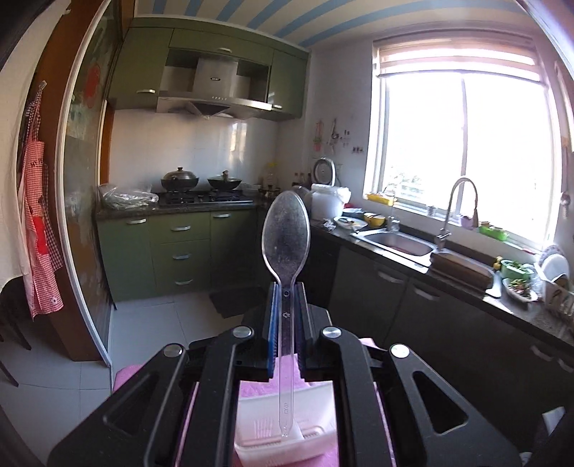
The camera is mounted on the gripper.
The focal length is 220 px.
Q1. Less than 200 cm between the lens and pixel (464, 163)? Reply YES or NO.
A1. YES

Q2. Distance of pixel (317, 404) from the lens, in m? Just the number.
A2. 0.191

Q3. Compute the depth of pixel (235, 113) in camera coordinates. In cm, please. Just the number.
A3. 177.4

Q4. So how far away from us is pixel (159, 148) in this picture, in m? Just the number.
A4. 1.627

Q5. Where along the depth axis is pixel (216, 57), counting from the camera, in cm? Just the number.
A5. 134.1

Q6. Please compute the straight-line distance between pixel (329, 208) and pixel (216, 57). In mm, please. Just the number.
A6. 1575

